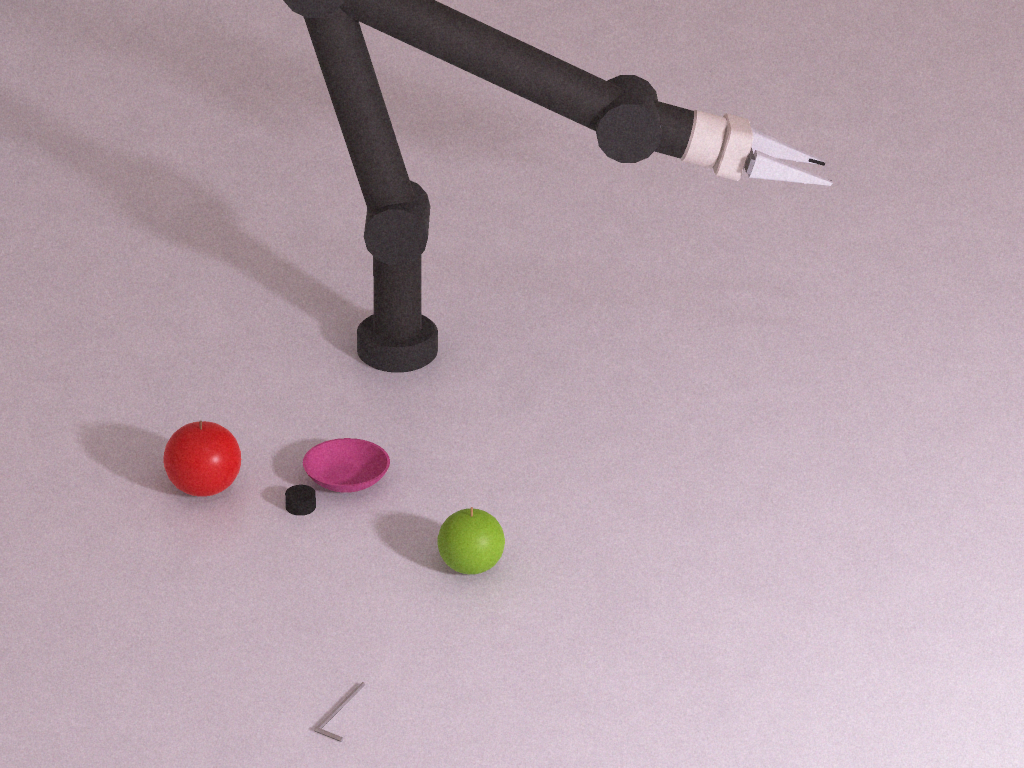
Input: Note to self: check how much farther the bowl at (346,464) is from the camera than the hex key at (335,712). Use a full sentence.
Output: The depth of the bowl at (346,464) minus the depth of the hex key at (335,712) comes out to 1.2 feet.
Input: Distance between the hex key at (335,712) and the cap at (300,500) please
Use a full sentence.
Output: The estimated distance from the cap at (300,500) to the hex key at (335,712) is 1.1 feet.
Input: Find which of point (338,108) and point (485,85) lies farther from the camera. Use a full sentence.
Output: Comparing how far point (338,108) and point (485,85) are from the camera, the farther is point (485,85).
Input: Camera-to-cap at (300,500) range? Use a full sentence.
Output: The cap at (300,500) sits 8.5 feet from the camera.
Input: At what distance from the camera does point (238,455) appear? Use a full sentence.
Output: The z-distance from the camera to point (238,455) is 8.6 feet.
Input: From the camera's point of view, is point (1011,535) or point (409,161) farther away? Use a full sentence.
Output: Depth comparison of point (409,161) and point (1011,535): the farther is point (409,161).
